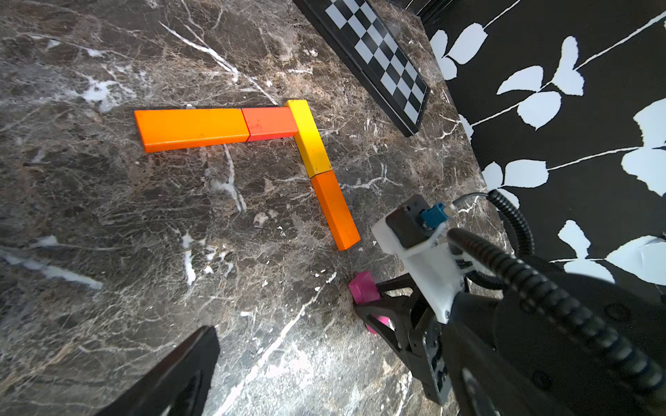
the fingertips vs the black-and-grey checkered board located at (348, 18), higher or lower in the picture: lower
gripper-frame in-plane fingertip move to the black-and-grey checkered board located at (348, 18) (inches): right by 1 / up by 7
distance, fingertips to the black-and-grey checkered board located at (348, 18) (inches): 17
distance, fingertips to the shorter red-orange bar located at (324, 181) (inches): 8
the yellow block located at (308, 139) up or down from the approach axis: up
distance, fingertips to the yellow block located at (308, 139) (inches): 9
